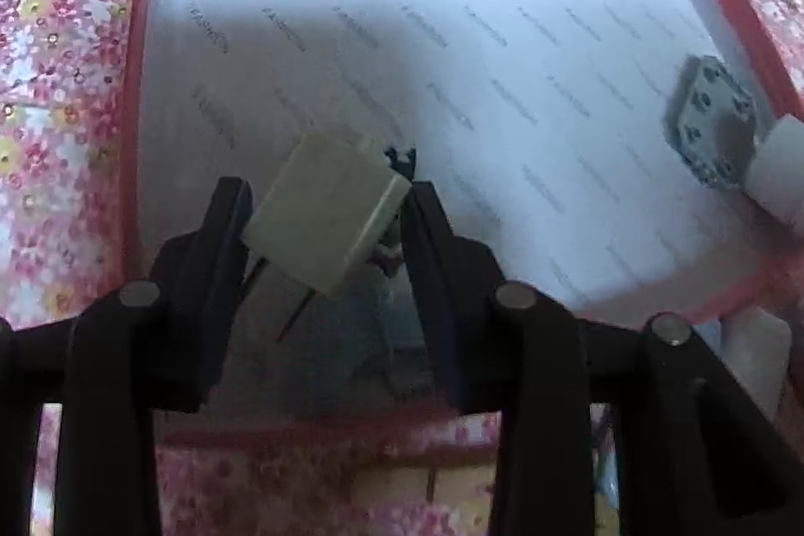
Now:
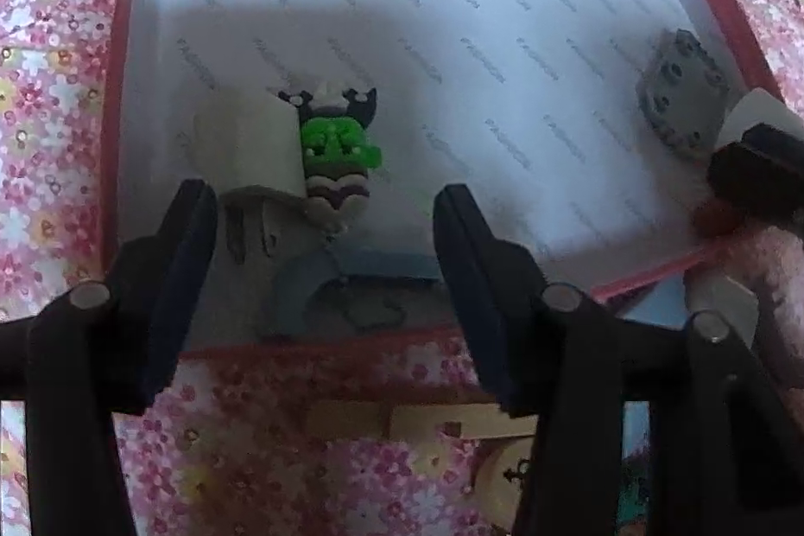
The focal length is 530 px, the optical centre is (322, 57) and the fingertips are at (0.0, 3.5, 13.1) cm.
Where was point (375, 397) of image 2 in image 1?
[416, 463]
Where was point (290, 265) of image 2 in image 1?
[332, 342]
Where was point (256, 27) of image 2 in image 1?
[275, 75]
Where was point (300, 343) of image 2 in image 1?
[340, 419]
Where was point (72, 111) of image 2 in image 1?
[83, 174]
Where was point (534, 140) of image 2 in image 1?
[568, 182]
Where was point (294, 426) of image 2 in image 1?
[334, 496]
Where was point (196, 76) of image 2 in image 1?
[214, 132]
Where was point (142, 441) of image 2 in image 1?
[176, 517]
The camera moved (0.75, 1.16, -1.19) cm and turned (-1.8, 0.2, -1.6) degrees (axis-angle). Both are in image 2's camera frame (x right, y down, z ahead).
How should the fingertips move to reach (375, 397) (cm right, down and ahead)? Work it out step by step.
In image 1: (416, 463)
Lens distortion: too large to triangulate
Depth by eye ≈ 13.0 cm
Right of the camera ≈ 1.5 cm
Down from the camera ≈ 9.8 cm
Offset = (right, down, depth) − fingertips = (1.5, 9.8, 13.0) − (0.0, 3.5, 13.1) = (1.5, 6.3, -0.1) cm
Would closing now pinch that exact spot? no
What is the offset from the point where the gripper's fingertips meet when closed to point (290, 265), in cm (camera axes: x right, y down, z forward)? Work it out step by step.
In image 1: (332, 342)
Lens distortion: too large to triangulate
Depth by eye ≈ 13.4 cm
Right of the camera ≈ -0.8 cm
Down from the camera ≈ 5.6 cm
Offset = (right, down, depth) − fingertips = (-0.8, 5.6, 13.4) − (0.0, 3.5, 13.1) = (-0.8, 2.1, 0.3) cm
Would closing now pinch that exact spot? no
